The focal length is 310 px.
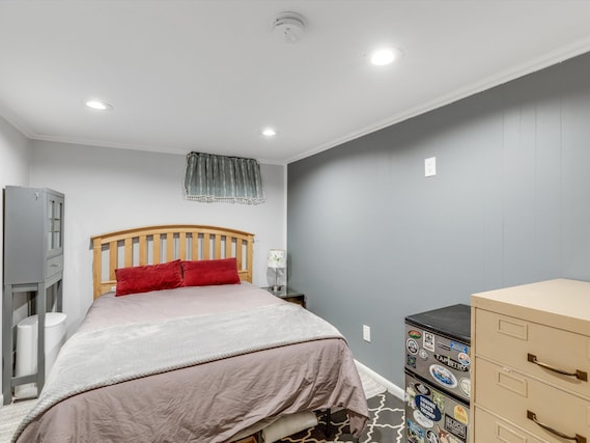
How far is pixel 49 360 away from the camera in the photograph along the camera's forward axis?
2605 mm

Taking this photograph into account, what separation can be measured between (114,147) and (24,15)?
2.29 m

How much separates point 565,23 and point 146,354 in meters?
2.56

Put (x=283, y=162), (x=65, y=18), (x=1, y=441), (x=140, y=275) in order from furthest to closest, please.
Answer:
(x=283, y=162)
(x=140, y=275)
(x=1, y=441)
(x=65, y=18)

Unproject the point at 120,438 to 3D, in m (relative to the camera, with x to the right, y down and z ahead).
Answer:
(-0.76, 0.94, 1.35)

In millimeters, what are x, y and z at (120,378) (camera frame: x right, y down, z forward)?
(-801, 722, 1432)

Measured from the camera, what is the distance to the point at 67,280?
127 inches

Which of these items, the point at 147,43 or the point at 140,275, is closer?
the point at 147,43

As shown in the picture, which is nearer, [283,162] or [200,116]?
[200,116]

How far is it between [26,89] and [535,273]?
329 cm

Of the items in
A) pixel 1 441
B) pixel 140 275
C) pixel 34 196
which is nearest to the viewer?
pixel 1 441

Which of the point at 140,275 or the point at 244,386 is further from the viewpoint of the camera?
the point at 140,275

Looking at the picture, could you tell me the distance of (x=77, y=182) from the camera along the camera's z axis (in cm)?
327

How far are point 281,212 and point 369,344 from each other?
6.98 feet

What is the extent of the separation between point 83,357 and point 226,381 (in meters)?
0.77

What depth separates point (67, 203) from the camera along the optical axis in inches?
127

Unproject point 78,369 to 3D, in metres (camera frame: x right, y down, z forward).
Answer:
(-1.05, 0.72, 1.51)

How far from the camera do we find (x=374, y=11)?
1.27 m

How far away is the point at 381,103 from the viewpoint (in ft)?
7.29

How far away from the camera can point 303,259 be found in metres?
3.82

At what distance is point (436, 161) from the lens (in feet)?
7.18

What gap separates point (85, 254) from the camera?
3296 millimetres

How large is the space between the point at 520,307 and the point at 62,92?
9.31ft
